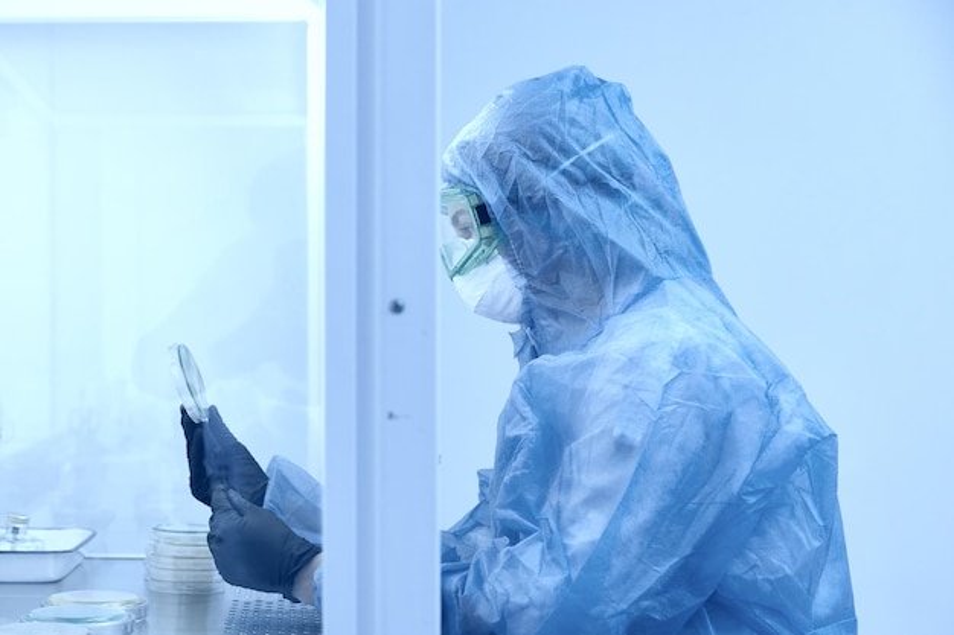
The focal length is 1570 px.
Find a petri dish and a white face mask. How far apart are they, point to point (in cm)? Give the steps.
Petri dish: pixel (102, 600), depth ≈ 149.1 cm
White face mask: pixel (491, 291), depth ≈ 171.9 cm
Offset in the image plane ≈ 47.7 cm
Depth offset = 171.9 − 149.1 = 22.8 cm
Total distance = √(offset in the image plane² + depth offset²) = √(47.7² + 22.8²) = 52.9 cm
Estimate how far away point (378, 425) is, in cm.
104.3
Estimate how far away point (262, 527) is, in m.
1.442
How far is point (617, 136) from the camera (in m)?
1.680
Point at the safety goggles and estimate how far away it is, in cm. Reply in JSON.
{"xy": [465, 232], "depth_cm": 171.3}
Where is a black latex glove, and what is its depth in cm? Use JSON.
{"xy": [255, 545], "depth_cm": 144.2}
